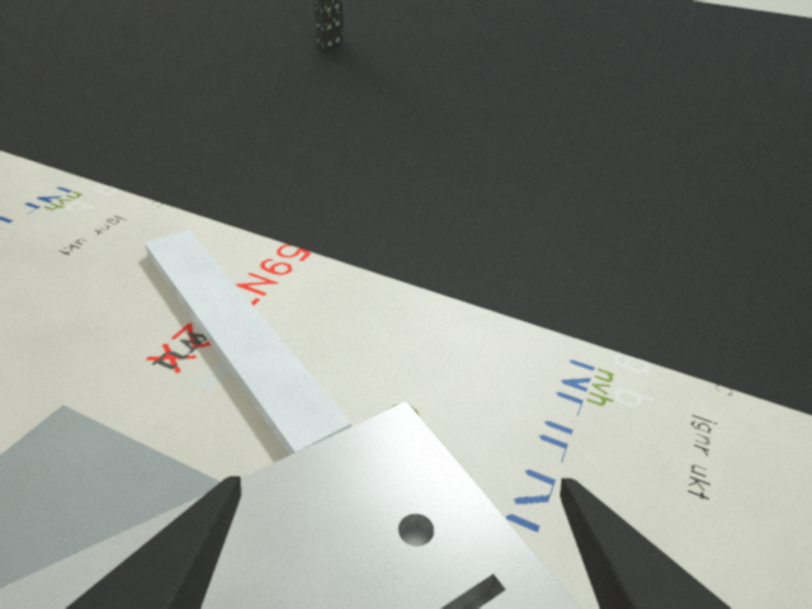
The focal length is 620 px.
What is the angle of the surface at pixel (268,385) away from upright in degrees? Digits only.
90
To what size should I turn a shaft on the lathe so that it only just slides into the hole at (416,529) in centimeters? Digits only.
1.0
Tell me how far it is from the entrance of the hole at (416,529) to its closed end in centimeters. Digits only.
0.7
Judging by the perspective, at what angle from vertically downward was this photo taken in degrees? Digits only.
51
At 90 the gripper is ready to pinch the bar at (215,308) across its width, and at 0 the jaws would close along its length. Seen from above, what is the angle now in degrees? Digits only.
54
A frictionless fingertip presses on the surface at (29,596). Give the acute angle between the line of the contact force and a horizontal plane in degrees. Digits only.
90
